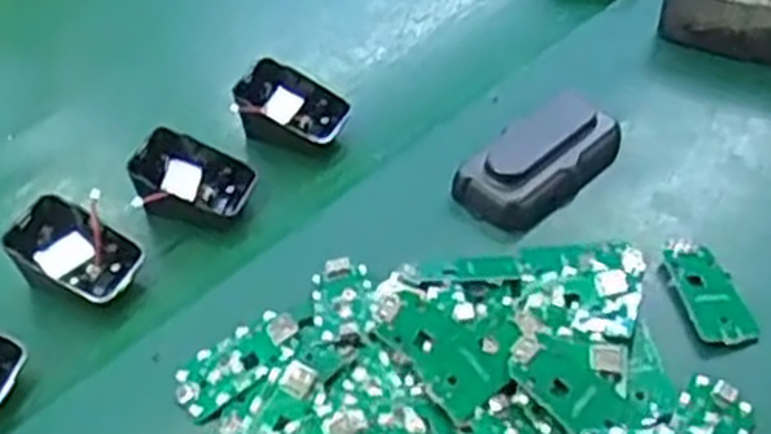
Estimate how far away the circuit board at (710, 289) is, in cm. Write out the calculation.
Endpoints: (678, 242), (736, 349)
Real size ≈ 6.3 cm
Size in the image = √((736 - 678)² + (349 - 242)²) = 122 px
Focal length ≈ 980 px
Depth = focal length × real size / size in the image = 980 × 6.3 / 122 = 50.6 cm
